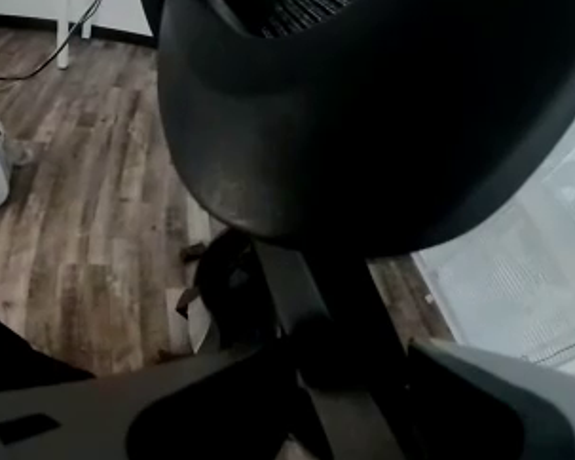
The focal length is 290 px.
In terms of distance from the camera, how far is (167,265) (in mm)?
1283

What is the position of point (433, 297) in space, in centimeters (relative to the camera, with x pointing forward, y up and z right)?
(170.4, -46.7, 93.5)

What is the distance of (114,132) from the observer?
5.296 feet

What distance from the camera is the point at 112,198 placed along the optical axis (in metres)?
1.37

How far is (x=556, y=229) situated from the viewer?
95.9cm

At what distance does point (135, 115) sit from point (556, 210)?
2.47 metres

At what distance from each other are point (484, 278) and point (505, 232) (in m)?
0.29

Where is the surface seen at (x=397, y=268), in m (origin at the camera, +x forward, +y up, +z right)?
(1.783, -0.268, 0.709)

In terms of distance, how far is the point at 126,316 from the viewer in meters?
1.09

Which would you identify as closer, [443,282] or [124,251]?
[124,251]

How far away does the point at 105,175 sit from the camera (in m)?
1.43

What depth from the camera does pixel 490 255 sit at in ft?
4.40

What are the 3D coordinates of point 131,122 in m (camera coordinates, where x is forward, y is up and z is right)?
(1.708, 0.631, -0.992)

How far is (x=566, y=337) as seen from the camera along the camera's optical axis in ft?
2.98

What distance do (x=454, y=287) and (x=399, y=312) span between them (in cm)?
39.8

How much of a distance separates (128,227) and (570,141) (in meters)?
2.13

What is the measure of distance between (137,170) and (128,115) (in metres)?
0.50

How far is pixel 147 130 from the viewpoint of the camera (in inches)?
67.57

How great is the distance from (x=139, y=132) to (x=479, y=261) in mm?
2164

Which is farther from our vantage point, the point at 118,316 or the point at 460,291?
the point at 460,291
